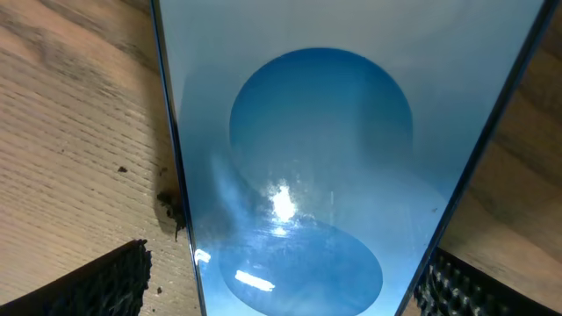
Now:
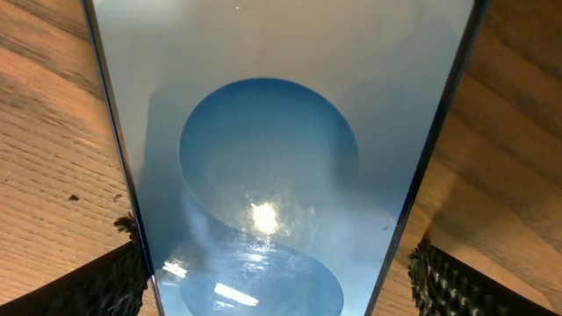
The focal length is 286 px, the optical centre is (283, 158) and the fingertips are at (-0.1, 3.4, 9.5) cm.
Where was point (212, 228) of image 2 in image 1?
[252, 203]
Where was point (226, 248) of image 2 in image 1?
[268, 224]
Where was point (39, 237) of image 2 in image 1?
[89, 207]
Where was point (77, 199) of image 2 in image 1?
[125, 171]
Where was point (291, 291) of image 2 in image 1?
[327, 270]
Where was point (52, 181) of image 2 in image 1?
[103, 152]
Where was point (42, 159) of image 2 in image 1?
[95, 130]
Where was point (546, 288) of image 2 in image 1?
out of view
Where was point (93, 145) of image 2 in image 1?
[143, 117]
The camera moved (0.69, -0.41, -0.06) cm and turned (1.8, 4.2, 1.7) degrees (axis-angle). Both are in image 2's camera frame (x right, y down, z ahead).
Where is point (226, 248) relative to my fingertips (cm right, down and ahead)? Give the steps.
Same point in image 1: (268, 224)
Lens distortion: small
Without the rotation = (268, 224) rotated by (-1.8, -4.2, -1.7) degrees = (249, 235)
Parallax in x = 249 - 226 = 23 px
Pixels from centre = 249 - 283 = -34 px
Depth = (focal length × move right - pixels from centre × move ahead) / parallax = (286 × 0.69 - (-34) × (-0.06)) / 23 = (197.34 - 2.04) / 23 = 195.3 / 23 = 8.5 cm
Right of the camera = (x - centre x) × depth / focal length = (226 - 283) × 8.5 / 286 = -1.7 cm
Down from the camera = (y - centre y) × depth / focal length = (248 - 158) × 8.5 / 286 = 2.7 cm
Offset = (right, down, depth) - fingertips = (-1.7, 2.7, 8.5) - (-0.1, 3.4, 9.5) = (-1.6, -0.7, -1.0) cm
Between the fingers? maybe
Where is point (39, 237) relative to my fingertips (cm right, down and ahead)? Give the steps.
Same point in image 1: (89, 207)
Lens distortion: small
Without the rotation = (89, 207) rotated by (-1.8, -4.2, -1.7) degrees = (57, 226)
Parallax in x = 57 - 39 = 18 px
Pixels from centre = 57 - 283 = -226 px
Depth = (focal length × move right - pixels from centre × move ahead) / parallax = (286 × 0.69 - (-226) × (-0.06)) / 18 = (197.34 - 13.56) / 18 = 183.78 / 18 = 10.2 cm
Right of the camera = (x - centre x) × depth / focal length = (39 - 283) × 10.2 / 286 = -8.7 cm
Down from the camera = (y - centre y) × depth / focal length = (237 - 158) × 10.2 / 286 = 2.8 cm
Offset = (right, down, depth) - fingertips = (-8.7, 2.8, 10.2) - (-0.1, 3.4, 9.5) = (-8.6, -0.6, 0.7) cm
Between the fingers? no
